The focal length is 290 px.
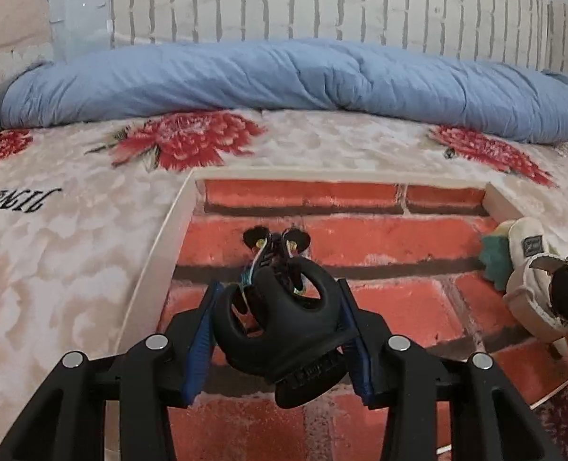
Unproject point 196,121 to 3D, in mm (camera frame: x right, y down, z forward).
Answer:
(-157, -195, 484)

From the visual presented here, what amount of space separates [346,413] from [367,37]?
3.474ft

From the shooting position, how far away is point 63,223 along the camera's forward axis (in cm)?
23.9

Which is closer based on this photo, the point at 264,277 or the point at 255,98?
the point at 264,277

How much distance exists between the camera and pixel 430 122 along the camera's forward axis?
561 mm

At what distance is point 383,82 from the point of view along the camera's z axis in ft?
1.73

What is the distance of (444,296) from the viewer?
0.624ft

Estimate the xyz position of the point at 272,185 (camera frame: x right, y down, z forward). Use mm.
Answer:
(-11, -43, 275)

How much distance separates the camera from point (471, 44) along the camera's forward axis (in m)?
0.79

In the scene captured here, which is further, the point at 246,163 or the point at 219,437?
the point at 246,163

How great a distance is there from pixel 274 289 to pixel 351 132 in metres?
0.43

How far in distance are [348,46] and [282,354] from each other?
720 mm

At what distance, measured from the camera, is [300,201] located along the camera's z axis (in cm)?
28.1

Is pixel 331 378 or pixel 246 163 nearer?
pixel 331 378

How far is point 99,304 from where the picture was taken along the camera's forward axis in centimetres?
16.7

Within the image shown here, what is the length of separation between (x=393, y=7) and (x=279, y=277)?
1083mm

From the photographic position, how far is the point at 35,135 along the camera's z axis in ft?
1.71

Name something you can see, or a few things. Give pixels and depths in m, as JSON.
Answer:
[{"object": "rolled blue quilt", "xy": [301, 80], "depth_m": 0.528}, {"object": "black looped plastic clip", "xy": [277, 317], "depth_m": 0.091}, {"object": "shallow white-rimmed tray", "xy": [156, 259], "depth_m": 0.172}, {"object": "white fabric pouch", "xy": [527, 236], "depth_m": 0.180}]
